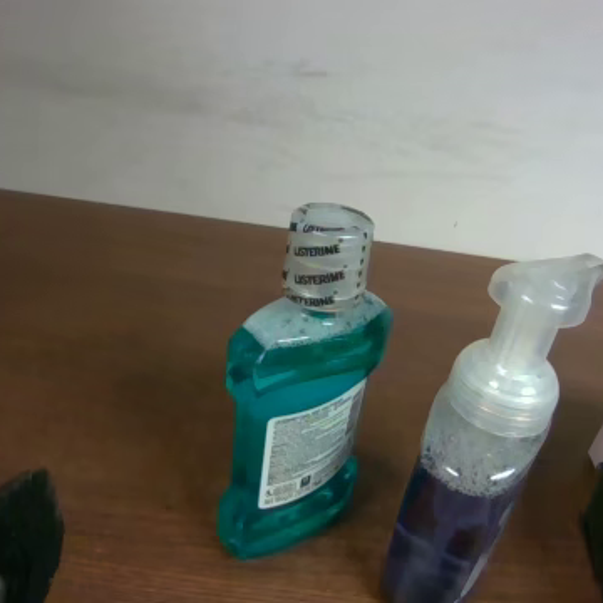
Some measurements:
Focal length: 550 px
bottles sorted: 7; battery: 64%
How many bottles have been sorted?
7 bottles

In 3D, how far are the fingertips from the teal mouthwash bottle at pixel (304, 402)? Measure in cm. Digits only.
12.3

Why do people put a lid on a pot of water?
A lid keeps the heat in so the water boils faster.

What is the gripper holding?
Nothing

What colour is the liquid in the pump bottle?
The liquid in the pump bottle is purple.

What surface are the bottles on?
A brown wooden surface

